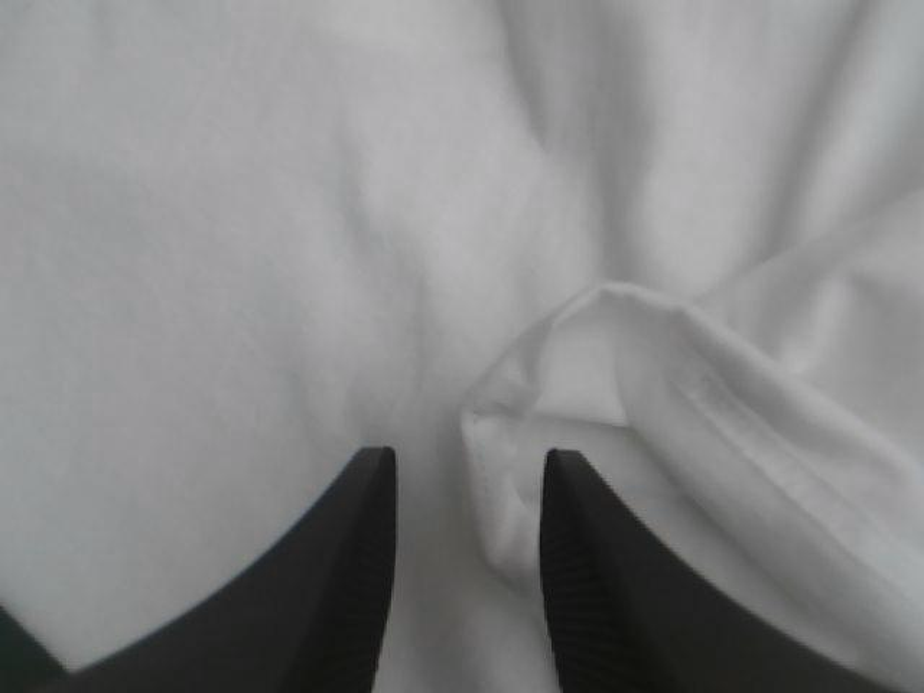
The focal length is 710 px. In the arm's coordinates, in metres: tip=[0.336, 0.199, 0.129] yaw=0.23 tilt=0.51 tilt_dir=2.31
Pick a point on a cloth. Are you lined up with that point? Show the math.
Cloth: pixel (286, 215)
Spot straight below the gripper: (510, 470)
Error right in the picture ≈ -0.056 m
Error up in the picture ≈ 0.059 m
Picture right, in the arm's axes = (cos(yaw), sin(yaw)) = (cos(0.23), sin(0.23)) = (0.974, 0.228)
Picture up, in the arm's axes = (-sin(yaw), cos(yaw)) = (-0.228, 0.974)
Move = error right * picture right + error up * picture up = -0.056 * (0.974, 0.228) + 0.059 * (-0.228, 0.974) = (-0.068, 0.045) m
New position = tip + move = (0.336, 0.199) + (-0.068, 0.045) = (0.268, 0.244) m
Length of the move = sqrt((-0.068)^2 + 0.045^2) = 0.082 m
Lined up (within 0.02 m)? 0.082 >= 0.02, so no
